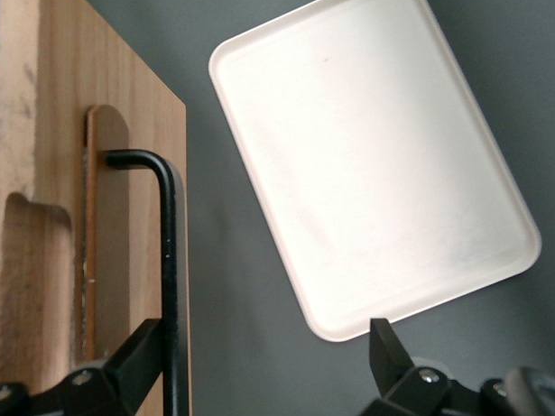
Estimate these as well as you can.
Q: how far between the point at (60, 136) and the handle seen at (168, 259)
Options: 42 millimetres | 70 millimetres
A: 70 millimetres
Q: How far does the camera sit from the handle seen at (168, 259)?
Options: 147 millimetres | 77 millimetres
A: 147 millimetres
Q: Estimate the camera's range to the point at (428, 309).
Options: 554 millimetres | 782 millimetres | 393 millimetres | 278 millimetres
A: 393 millimetres
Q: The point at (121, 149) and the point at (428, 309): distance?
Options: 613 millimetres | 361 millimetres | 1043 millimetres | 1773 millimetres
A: 361 millimetres
